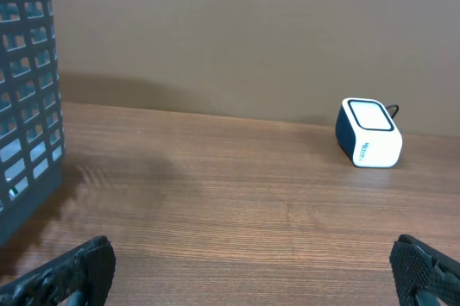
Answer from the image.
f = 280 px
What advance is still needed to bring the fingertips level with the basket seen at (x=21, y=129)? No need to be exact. about 19 cm
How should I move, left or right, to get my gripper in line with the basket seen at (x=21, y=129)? left
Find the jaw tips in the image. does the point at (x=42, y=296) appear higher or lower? lower
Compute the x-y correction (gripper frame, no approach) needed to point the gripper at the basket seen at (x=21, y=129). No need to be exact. left by 23 cm and down by 3 cm
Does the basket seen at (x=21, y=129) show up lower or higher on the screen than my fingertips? higher
